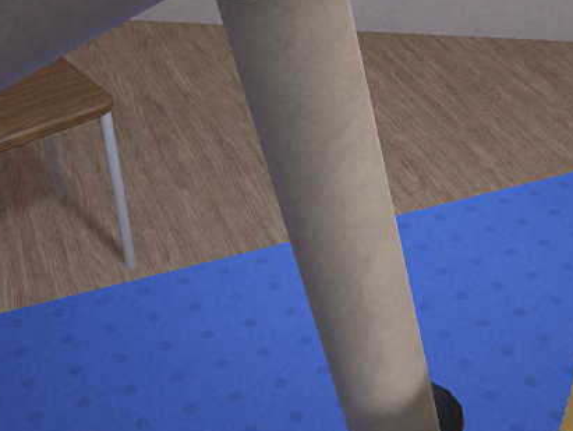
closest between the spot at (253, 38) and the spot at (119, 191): spot at (253, 38)
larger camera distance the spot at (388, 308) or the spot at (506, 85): spot at (506, 85)
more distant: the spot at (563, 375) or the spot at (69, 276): spot at (69, 276)
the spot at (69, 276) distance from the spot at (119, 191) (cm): 28
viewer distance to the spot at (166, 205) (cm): 235
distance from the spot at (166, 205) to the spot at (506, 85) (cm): 124
